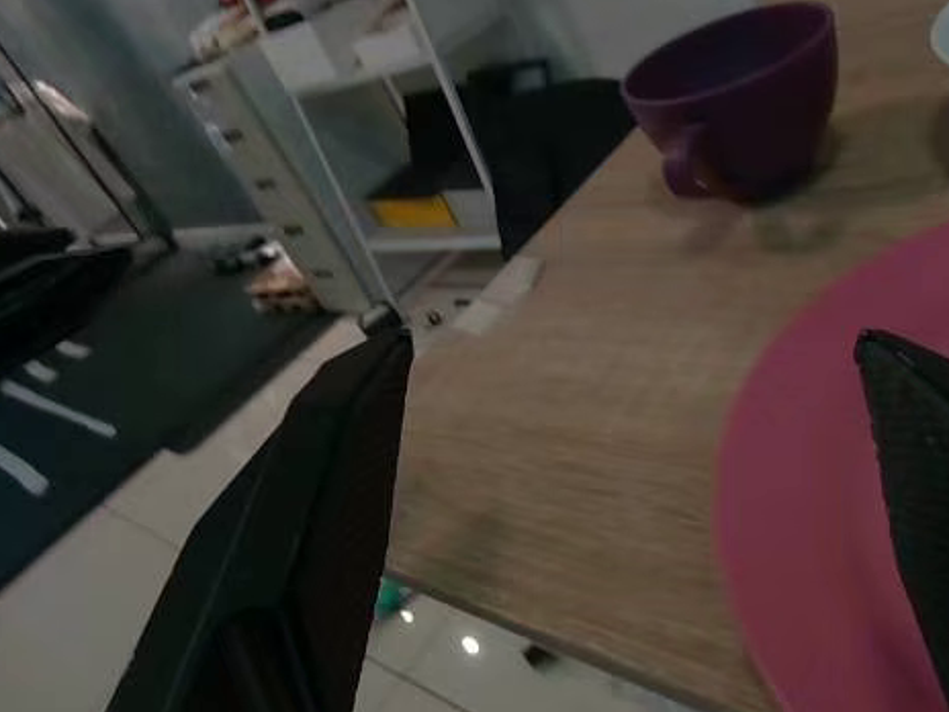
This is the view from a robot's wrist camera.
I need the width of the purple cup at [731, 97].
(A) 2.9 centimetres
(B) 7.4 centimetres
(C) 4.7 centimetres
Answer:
B
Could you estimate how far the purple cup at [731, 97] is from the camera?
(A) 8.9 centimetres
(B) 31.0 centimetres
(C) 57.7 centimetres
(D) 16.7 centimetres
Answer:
B
